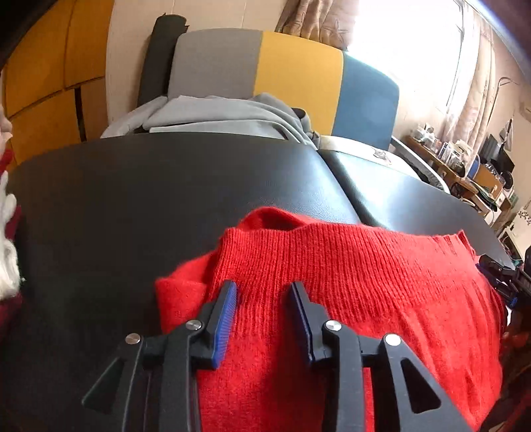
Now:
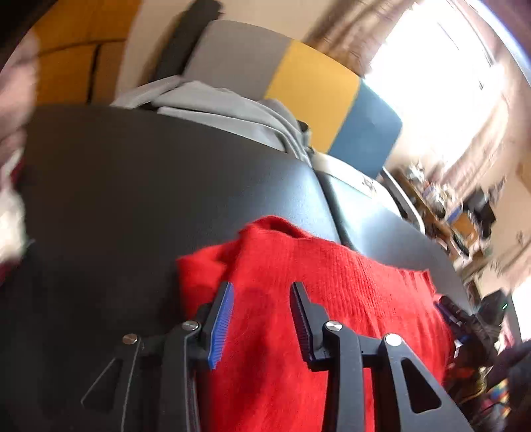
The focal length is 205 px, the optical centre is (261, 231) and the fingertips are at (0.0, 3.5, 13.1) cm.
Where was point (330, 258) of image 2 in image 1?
[336, 244]
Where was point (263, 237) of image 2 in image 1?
[248, 240]
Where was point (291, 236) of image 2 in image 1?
[284, 229]
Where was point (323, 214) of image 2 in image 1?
[334, 192]
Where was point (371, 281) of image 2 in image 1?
[400, 258]
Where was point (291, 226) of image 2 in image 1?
[287, 216]
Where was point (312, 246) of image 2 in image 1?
[311, 235]
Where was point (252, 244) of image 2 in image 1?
[235, 250]
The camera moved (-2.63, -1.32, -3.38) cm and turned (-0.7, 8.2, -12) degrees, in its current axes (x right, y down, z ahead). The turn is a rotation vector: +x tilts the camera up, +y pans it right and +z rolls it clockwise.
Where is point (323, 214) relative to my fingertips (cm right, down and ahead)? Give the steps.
Match in image 1: (334, 192)
Lens distortion: too large to triangulate
Depth ≈ 32.5 cm
Right of the camera ≈ 10.2 cm
Down from the camera ≈ -2.8 cm
From the fingertips = (right, down, depth) - fingertips = (10.2, -2.8, 32.5) - (0.0, 3.5, 13.1) = (10.2, -6.3, 19.4) cm
Is that point where the fingertips would close? no
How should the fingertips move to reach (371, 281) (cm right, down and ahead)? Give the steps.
Match in image 1: (400, 258)
Lens distortion: too large to triangulate
Depth ≈ 18.9 cm
Right of the camera ≈ 11.6 cm
Down from the camera ≈ 5.3 cm
From the fingertips = (right, down, depth) - fingertips = (11.6, 5.3, 18.9) - (0.0, 3.5, 13.1) = (11.6, 1.8, 5.8) cm
Is that point where the fingertips would close? no
